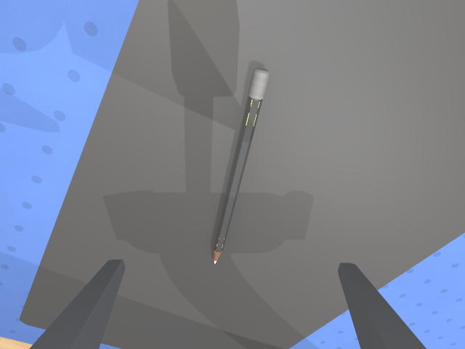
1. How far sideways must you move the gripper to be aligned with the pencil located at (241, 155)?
Right by 0.005 m.
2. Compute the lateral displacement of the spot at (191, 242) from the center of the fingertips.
Left by 0.031 m.
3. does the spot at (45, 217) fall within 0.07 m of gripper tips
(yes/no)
No.
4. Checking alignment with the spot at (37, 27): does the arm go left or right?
Left.
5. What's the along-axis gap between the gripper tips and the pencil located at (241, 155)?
0.063 m.
